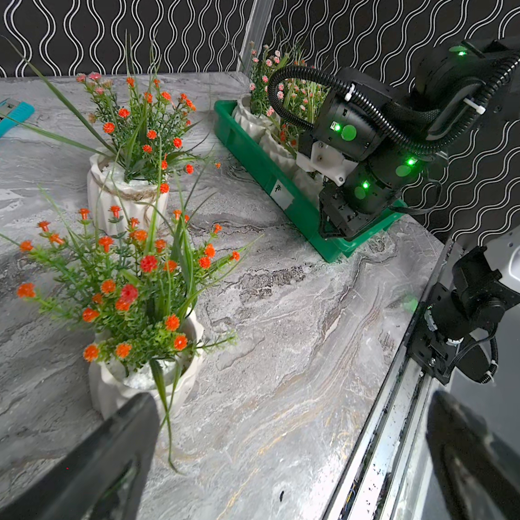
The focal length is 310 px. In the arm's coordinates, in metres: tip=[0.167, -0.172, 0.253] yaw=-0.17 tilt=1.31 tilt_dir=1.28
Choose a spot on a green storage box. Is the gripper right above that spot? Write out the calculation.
Green storage box: pixel (299, 211)
Going straight down, the gripper lands at: (176, 518)
Gap right in the image ≈ 0.100 m
Gap up in the image ≈ 0.381 m
Image right, in the arm's axes = (cos(yaw), sin(yaw)) = (cos(-0.17), sin(-0.17)) = (0.986, -0.169)
Image up, in the arm's axes = (-sin(yaw), cos(yaw)) = (0.169, 0.986)
Move = gap right × image right + gap up × image up = 0.100 × (0.986, -0.169) + 0.381 × (0.169, 0.986) = (0.163, 0.359) m
Target = tip + move = (0.167, -0.172) + (0.163, 0.359) = (0.330, 0.187) m
Distance to move = √(0.163² + 0.359²) = 0.394 m
Lined up (within 0.02 m)? 0.394 ≥ 0.02, so no
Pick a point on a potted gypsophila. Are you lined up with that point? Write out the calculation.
Potted gypsophila: pixel (130, 260)
Going straight down, the gripper lands at: (176, 518)
Gap right in the image ≈ -0.083 m
Gap up in the image ≈ 0.109 m
Image right, in the arm's axes = (cos(yaw), sin(yaw)) = (cos(-0.17), sin(-0.17)) = (0.986, -0.169)
Image up, in the arm's axes = (-sin(yaw), cos(yaw)) = (0.169, 0.986)
Move = gap right × image right + gap up × image up = -0.083 × (0.986, -0.169) + 0.109 × (0.169, 0.986) = (-0.063, 0.122) m
Target = tip + move = (0.167, -0.172) + (-0.063, 0.122) = (0.104, -0.050) m
Distance to move = √((-0.063)² + 0.122²) = 0.137 m
Lined up (within 0.02 m)? 0.137 ≥ 0.02, so no
